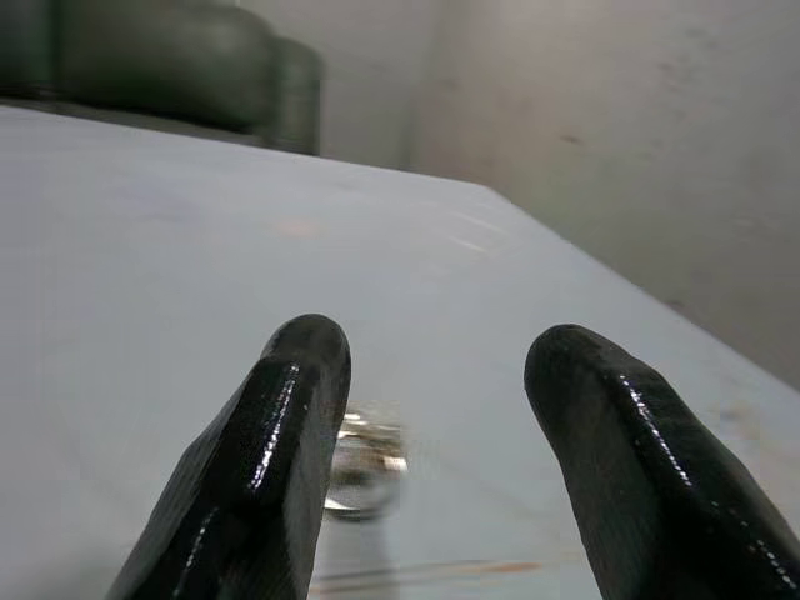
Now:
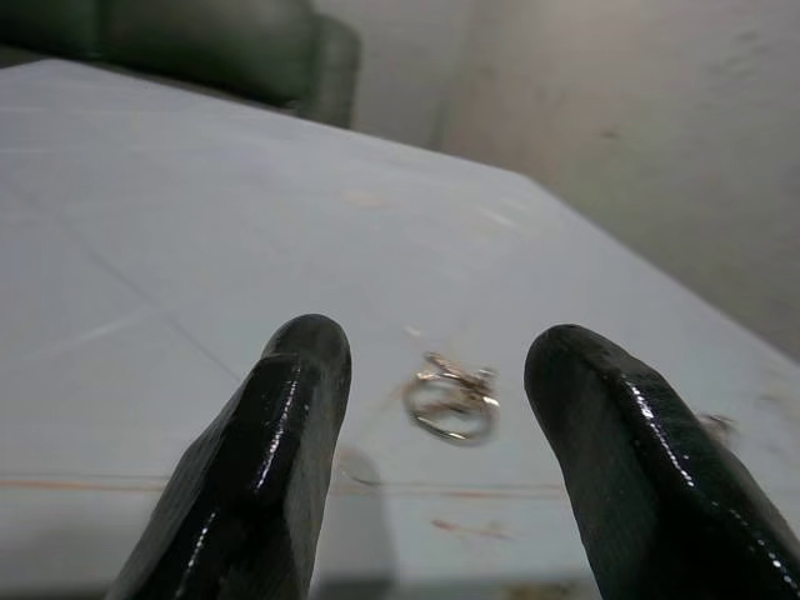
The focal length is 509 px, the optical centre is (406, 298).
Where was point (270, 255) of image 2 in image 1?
[179, 302]
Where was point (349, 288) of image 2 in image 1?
[264, 332]
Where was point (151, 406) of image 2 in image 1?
out of view
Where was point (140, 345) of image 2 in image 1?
out of view
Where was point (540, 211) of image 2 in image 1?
[502, 223]
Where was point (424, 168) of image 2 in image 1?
[380, 187]
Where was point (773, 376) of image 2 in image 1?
[738, 387]
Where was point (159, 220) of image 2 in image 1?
[54, 272]
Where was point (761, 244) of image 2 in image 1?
[730, 240]
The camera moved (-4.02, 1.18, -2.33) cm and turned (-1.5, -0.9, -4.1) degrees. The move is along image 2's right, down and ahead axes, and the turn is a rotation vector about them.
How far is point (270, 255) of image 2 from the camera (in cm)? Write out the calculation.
In image 1: (179, 302)
Lens distortion: small
Without the rotation = (179, 302) rotated by (1.5, 0.9, 4.1) degrees = (189, 273)
Disparity in x = 189 - 270 = -81 px
Pixels from centre = 189 - 406 = -217 px
Depth = (focal length · move right - pixels from centre · move ahead) / disparity = (509 · (-4.02) - (-217) · (-2.33)) / (-81) = (-2046.18 - 505.61) / (-81) = -2551.79 / (-81) = 31.5 cm
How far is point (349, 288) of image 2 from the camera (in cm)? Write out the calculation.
In image 1: (264, 332)
Lens distortion: small
Without the rotation = (264, 332) rotated by (1.5, 0.9, 4.1) degrees = (271, 309)
Disparity in x = 271 - 349 = -78 px
Pixels from centre = 271 - 406 = -135 px
Depth = (focal length · move right - pixels from centre · move ahead) / disparity = (509 · (-4.02) - (-135) · (-2.33)) / (-78) = (-2046.18 - 314.55) / (-78) = -2360.73 / (-78) = 30.3 cm
